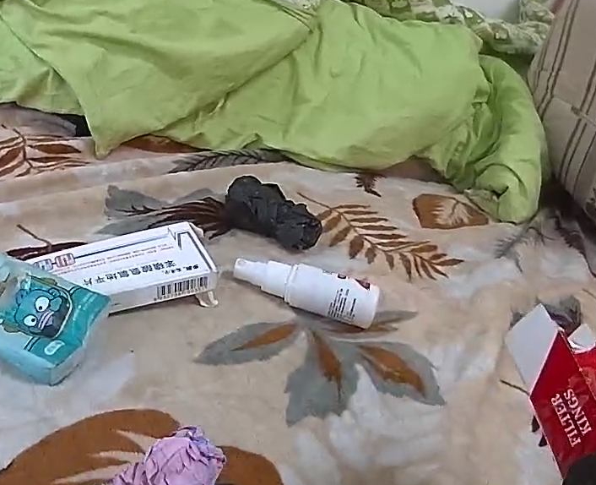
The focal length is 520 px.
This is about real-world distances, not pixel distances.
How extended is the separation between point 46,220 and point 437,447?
311 mm

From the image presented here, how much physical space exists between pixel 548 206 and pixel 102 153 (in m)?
0.705

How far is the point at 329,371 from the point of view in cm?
29.7

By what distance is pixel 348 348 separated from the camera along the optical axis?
0.324 m

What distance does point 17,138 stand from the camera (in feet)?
1.632

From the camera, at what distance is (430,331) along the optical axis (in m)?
0.372

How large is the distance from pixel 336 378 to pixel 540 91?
68.7 centimetres

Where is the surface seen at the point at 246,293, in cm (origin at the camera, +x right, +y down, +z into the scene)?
(-3.5, 3.4, 34.8)

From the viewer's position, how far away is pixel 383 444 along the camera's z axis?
9.89 inches

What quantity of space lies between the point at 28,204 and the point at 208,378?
0.701 feet

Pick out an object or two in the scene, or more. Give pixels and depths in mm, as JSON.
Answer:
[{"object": "white spray bottle", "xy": [311, 292], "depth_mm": 337}, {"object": "white medicine carton", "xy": [138, 277], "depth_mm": 291}, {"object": "teal tissue packet", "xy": [28, 319], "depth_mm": 232}]

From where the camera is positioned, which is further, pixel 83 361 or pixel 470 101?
pixel 470 101

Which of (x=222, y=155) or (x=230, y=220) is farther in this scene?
(x=222, y=155)

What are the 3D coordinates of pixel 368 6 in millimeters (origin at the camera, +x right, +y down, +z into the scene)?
(141, -407, 827)

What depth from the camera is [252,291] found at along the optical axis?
13.87 inches

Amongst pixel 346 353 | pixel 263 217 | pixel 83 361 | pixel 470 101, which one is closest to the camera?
pixel 83 361

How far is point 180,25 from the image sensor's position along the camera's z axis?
566mm

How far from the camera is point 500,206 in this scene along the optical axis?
0.682 metres
